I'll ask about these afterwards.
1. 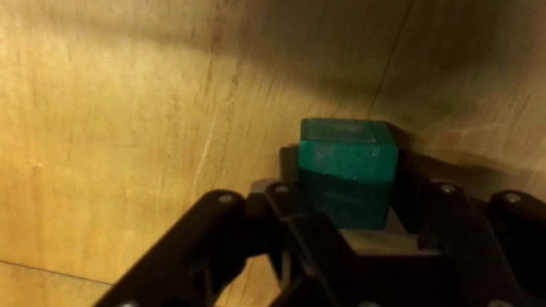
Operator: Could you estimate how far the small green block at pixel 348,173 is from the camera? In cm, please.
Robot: 14.0
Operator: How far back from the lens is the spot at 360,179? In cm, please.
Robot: 14.1
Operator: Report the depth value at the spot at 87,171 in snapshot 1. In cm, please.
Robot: 18.9
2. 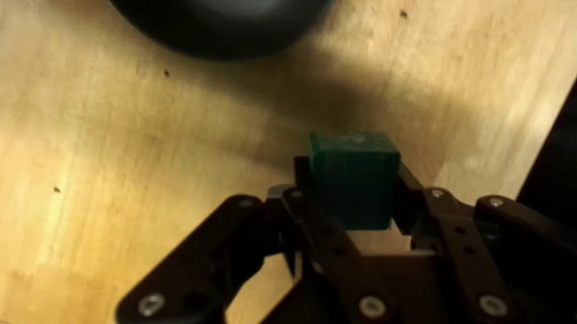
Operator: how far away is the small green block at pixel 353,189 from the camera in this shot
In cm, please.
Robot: 14.4
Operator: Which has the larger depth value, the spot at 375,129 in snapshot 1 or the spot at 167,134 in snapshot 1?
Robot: spot at 167,134 in snapshot 1
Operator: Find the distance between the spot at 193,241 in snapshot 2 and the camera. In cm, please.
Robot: 9.7
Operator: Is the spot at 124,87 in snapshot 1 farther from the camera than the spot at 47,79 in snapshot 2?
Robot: no
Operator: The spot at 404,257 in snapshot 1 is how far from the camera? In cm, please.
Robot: 9.6
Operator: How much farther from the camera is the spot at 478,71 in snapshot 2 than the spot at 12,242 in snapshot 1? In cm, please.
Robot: 5.9
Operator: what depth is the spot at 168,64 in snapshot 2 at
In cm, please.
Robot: 28.0
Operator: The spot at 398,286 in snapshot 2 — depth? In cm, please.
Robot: 8.5
